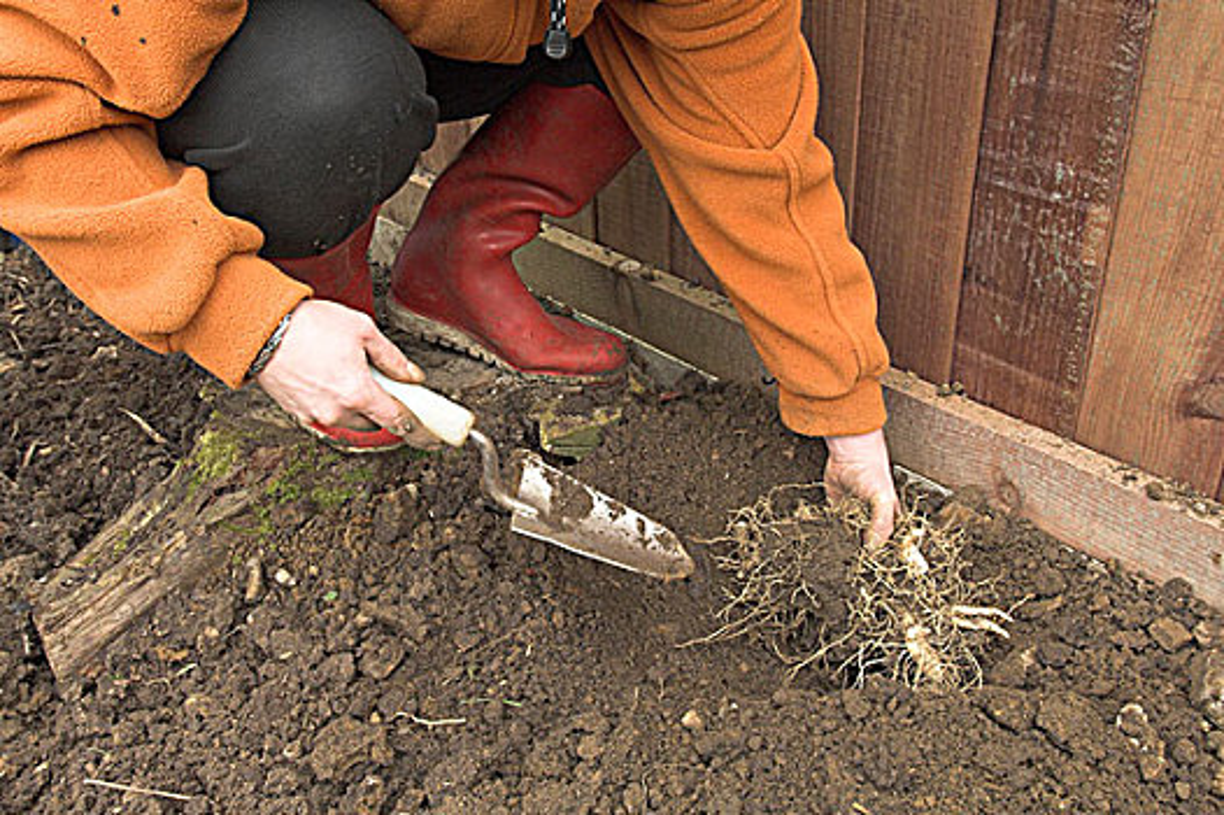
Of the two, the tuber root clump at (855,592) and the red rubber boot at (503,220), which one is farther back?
The red rubber boot lies farther out.
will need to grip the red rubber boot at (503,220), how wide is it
I'd put it at 26.8 centimeters.
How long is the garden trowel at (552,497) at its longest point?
It's 32.0 centimeters long.
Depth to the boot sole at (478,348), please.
Close to 173.2 centimeters.
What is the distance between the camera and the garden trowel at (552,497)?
Depth: 147.7 centimeters.
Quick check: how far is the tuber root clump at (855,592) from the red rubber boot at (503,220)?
Roughly 50.9 centimeters in a straight line.
